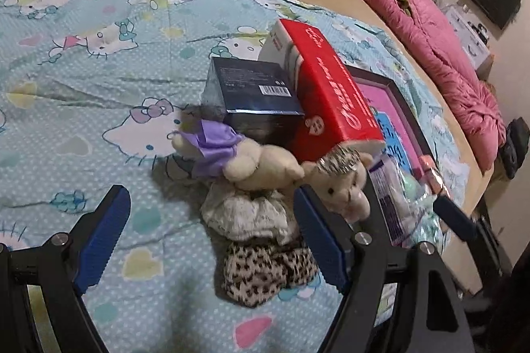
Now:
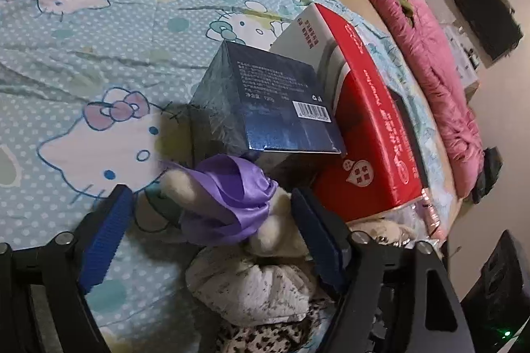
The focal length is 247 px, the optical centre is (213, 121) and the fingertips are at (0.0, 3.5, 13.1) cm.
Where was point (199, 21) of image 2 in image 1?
[203, 48]
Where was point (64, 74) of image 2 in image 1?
[114, 91]
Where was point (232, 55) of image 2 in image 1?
[217, 64]
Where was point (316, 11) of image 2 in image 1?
[280, 24]
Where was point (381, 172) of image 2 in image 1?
[329, 120]
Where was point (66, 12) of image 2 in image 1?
[108, 53]
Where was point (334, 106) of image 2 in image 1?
[295, 86]
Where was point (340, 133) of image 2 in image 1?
[299, 102]
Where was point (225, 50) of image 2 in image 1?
[212, 62]
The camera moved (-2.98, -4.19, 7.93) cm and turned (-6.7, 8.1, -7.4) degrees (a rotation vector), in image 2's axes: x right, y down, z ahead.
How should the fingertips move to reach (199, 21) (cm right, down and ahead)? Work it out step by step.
Same point in image 1: (203, 48)
Lens distortion: small
Without the rotation = (203, 48) rotated by (6.7, -8.1, 7.4) degrees = (178, 11)
Shift in x = 178 - 199 = -21 px
Pixels from centre = 178 - 213 = -35 px
Depth = (focal length × move right - pixels from centre × move ahead) / shift = (247 × (-2.98) - (-35) × 7.93) / (-21) = (-736.06 - (-277.55)) / (-21) = -458.51 / (-21) = 21.8 cm
Right of the camera ≈ -1.3 cm
Down from the camera ≈ -9.4 cm
Offset = (right, down, depth) - fingertips = (-1.3, -9.4, 21.8) - (0.0, 3.5, 13.1) = (-1.3, -12.9, 8.7) cm
Would the fingertips close on that exact spot? no
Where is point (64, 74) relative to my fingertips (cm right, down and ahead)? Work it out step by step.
Same point in image 1: (114, 91)
Lens distortion: too large to triangulate
Depth by eye ≈ 13.8 cm
Right of the camera ≈ -9.8 cm
Down from the camera ≈ -3.1 cm
Offset = (right, down, depth) - fingertips = (-9.8, -3.1, 13.8) - (0.0, 3.5, 13.1) = (-9.8, -6.6, 0.7) cm
Would the fingertips close on that exact spot? no
